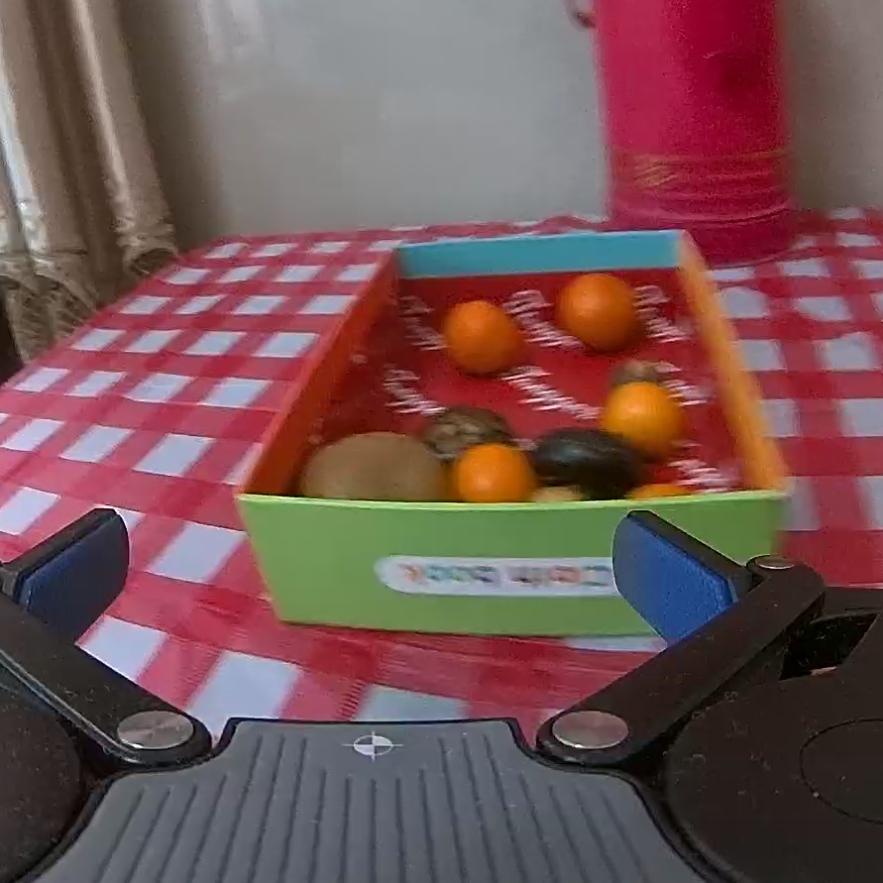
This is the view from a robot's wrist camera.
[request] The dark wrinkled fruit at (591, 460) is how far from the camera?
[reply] 252 mm.
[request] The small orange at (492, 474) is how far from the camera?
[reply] 259 mm.
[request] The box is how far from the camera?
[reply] 213 mm.
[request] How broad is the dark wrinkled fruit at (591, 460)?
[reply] 22 mm.
